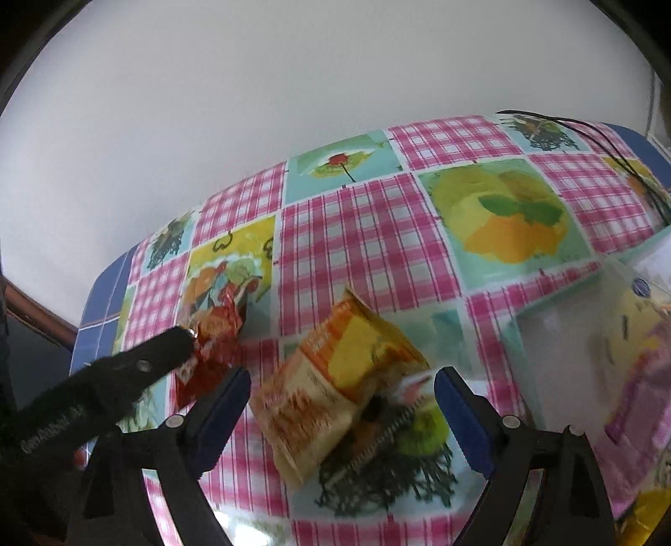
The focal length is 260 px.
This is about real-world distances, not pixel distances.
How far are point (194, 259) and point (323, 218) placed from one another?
15.6 centimetres

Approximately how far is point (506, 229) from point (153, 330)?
34.4cm

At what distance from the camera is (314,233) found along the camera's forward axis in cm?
20.6

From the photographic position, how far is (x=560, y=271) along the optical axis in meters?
0.13

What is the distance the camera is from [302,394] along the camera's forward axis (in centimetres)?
11.6

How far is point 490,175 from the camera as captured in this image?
0.18m

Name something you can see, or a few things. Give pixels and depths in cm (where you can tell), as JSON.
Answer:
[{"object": "pink packet", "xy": [641, 395]}, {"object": "yellow-orange snack packet", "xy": [335, 386], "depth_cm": 11.2}, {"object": "black cable", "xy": [604, 139]}, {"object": "white box", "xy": [565, 336]}]

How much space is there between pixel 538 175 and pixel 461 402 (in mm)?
213

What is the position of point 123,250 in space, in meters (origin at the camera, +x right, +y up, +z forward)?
(-0.434, 0.091, 0.379)

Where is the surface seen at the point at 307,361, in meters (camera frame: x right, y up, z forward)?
(-0.016, -0.033, 0.124)

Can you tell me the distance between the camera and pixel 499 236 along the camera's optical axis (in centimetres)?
15.2

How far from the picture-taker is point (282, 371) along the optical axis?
0.425 feet

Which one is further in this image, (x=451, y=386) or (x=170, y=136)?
(x=170, y=136)

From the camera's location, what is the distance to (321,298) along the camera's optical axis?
0.18 m

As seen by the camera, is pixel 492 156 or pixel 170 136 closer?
pixel 492 156

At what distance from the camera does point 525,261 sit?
0.456ft

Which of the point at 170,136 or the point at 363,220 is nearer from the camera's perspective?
the point at 363,220

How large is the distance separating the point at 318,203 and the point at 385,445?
197 millimetres
